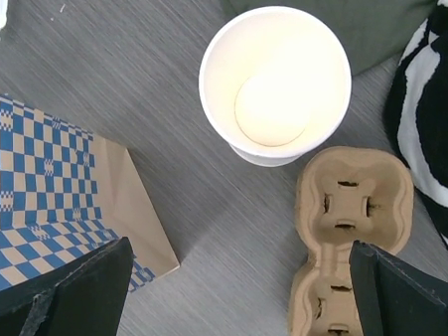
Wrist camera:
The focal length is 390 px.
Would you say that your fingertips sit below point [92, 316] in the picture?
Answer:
no
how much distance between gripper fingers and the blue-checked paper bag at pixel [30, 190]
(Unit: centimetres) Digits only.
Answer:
16.9
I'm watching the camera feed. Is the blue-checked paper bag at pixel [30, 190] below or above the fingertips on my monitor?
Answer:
above
